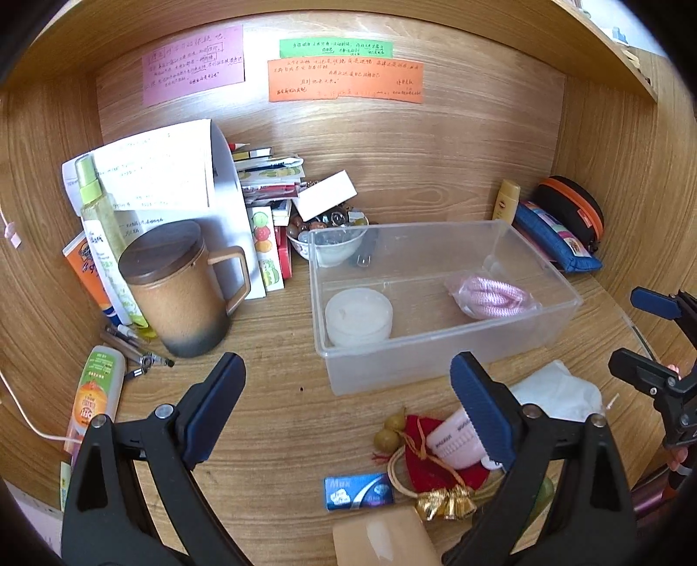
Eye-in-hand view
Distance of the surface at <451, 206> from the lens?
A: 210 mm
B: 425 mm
B
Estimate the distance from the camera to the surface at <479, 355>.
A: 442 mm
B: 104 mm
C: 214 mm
C
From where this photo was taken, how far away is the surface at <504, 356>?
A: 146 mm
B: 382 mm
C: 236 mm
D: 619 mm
C
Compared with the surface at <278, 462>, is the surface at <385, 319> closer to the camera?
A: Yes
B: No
B
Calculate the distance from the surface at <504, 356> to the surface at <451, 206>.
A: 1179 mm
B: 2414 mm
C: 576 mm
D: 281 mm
D
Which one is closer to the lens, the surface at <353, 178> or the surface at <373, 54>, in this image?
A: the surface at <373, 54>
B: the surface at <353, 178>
A
